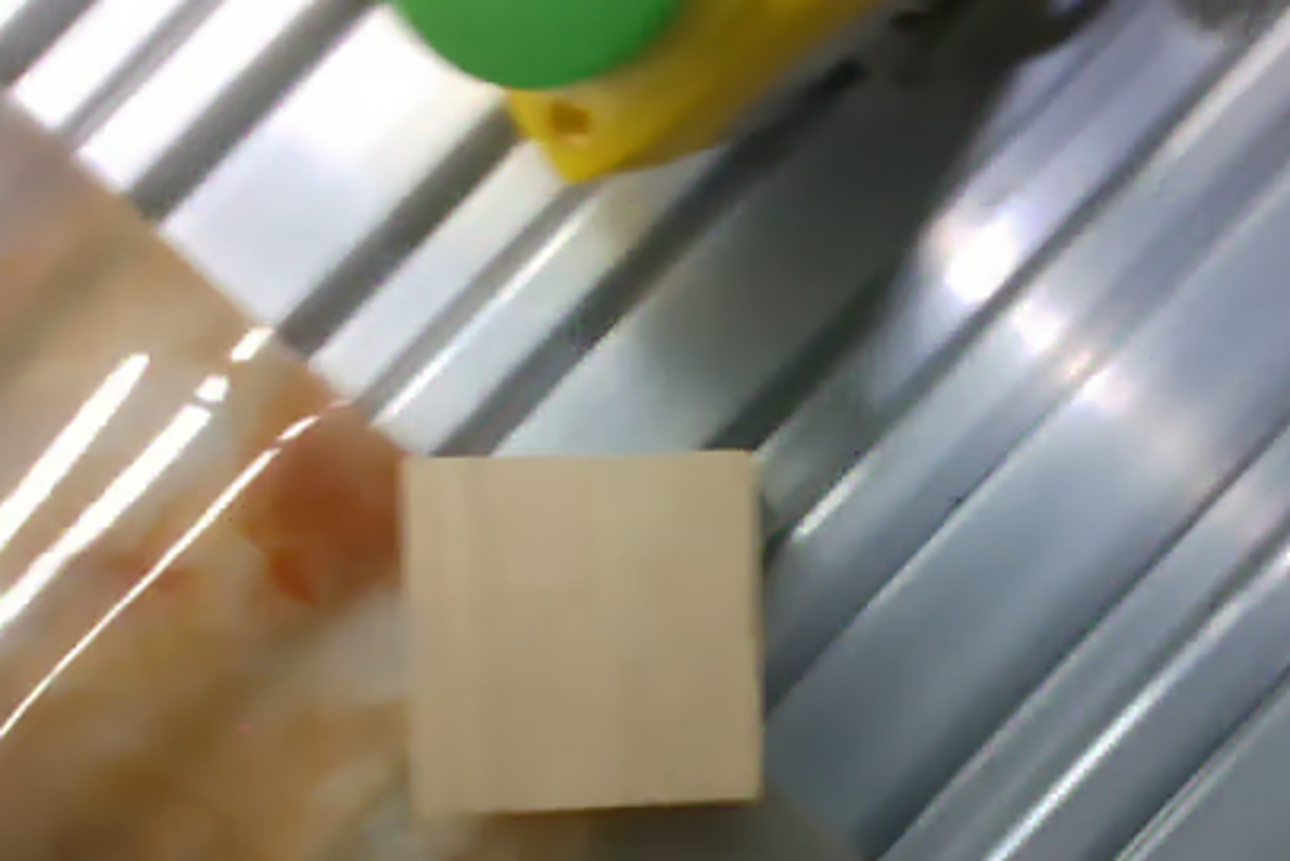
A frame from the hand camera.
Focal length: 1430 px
(1) Let me know the depth of the wooden block at (579, 554).
Solution: About 24.0 centimeters
(2) Width of the wooden block at (579, 554) please.
Solution: About 5.8 centimeters
